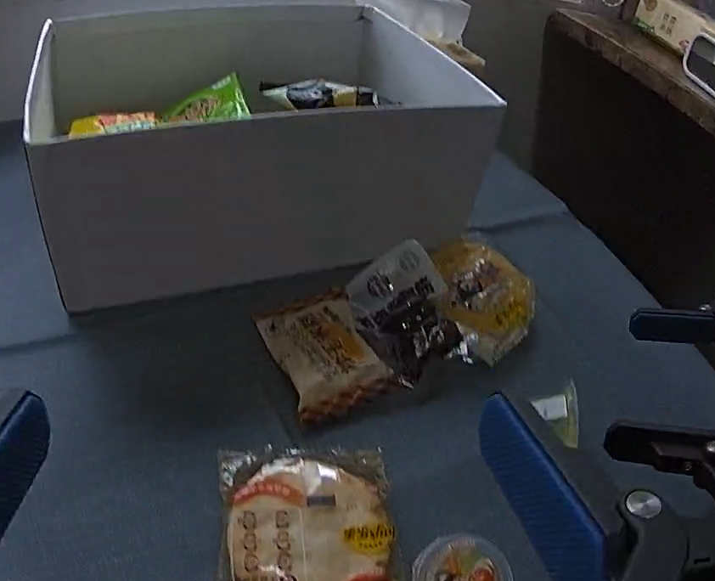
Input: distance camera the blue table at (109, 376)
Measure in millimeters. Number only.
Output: 260
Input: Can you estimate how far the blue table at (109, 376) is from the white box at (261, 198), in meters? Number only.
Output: 0.131
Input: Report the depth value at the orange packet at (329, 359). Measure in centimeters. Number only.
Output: 27.8
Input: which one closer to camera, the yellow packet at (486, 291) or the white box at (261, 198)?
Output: white box
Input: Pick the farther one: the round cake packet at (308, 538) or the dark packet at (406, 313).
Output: dark packet
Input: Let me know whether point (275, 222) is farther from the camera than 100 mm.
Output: yes
